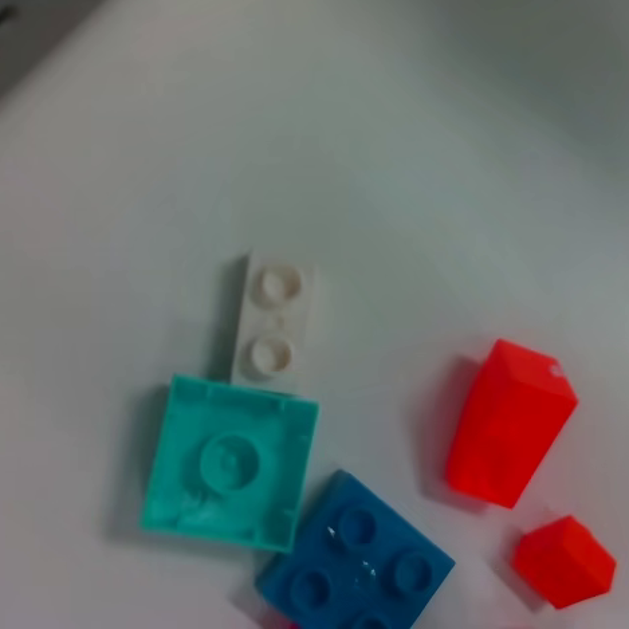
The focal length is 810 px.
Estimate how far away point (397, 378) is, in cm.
19.2
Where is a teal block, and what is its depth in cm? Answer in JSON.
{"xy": [234, 444], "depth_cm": 17.6}
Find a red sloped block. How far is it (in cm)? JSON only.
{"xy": [519, 404], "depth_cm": 17.6}
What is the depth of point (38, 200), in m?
0.179
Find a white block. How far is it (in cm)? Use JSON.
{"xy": [278, 286], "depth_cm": 18.0}
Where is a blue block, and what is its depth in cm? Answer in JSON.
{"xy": [362, 569], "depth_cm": 17.6}
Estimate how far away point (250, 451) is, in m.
0.176
